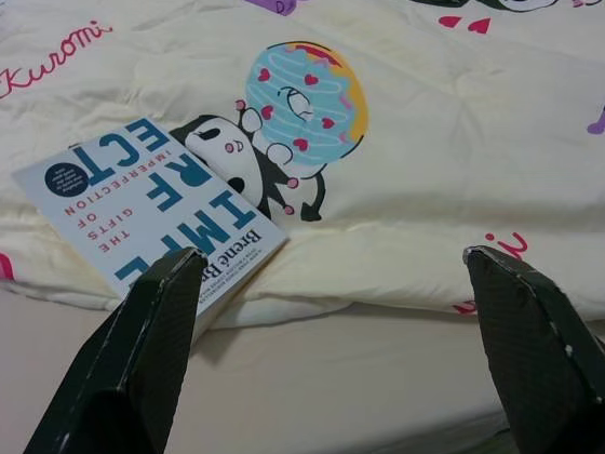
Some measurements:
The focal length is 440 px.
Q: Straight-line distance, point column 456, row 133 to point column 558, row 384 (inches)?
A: 13.6
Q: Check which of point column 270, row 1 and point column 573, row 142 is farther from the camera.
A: point column 270, row 1
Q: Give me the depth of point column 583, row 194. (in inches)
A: 13.3
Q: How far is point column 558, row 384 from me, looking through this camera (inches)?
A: 2.8
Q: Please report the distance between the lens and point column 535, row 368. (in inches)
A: 3.0
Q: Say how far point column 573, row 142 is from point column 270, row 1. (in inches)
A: 13.5
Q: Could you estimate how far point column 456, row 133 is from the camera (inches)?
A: 15.1
